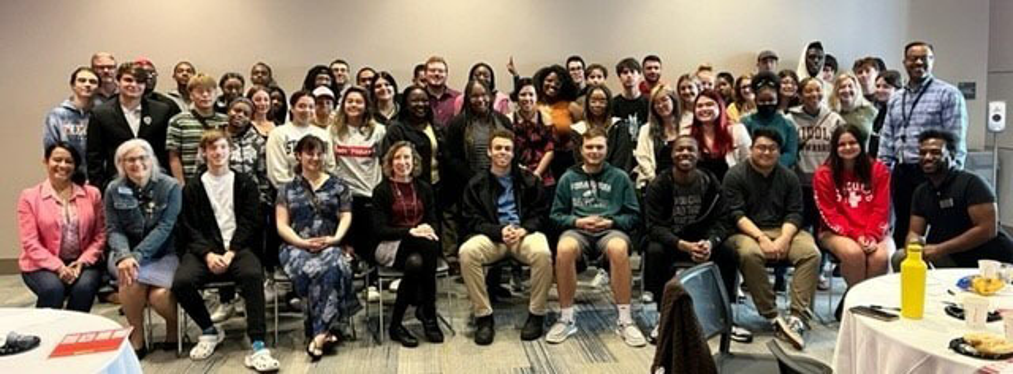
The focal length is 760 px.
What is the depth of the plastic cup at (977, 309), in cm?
212.7
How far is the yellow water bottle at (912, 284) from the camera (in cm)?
223.2
